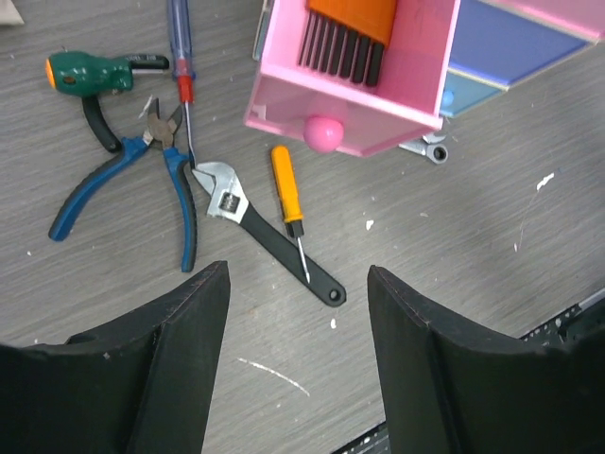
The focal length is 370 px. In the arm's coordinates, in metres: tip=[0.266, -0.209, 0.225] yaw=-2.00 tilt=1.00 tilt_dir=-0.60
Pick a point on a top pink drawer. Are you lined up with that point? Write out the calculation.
Top pink drawer: at (580, 18)
Going straight down, the gripper lands at: (243, 267)
Offset right in the picture ≈ 0.197 m
Offset up in the picture ≈ 0.164 m
Picture right, in the arm's axes = (cos(yaw), sin(yaw)) = (cos(-2.00), sin(-2.00)) = (-0.416, -0.909)
Picture up, in the arm's axes = (-sin(yaw), cos(yaw)) = (0.909, -0.416)
Move = offset right × picture right + offset up × picture up = 0.197 × (-0.416, -0.909) + 0.164 × (0.909, -0.416) = (0.067, -0.247) m
Goal = tip + move = (0.266, -0.209) + (0.067, -0.247) = (0.333, -0.456) m
Distance to move = √(0.067² + (-0.247)²) = 0.256 m
Lined up (within 0.02 m)? 0.256 ≥ 0.02, so no
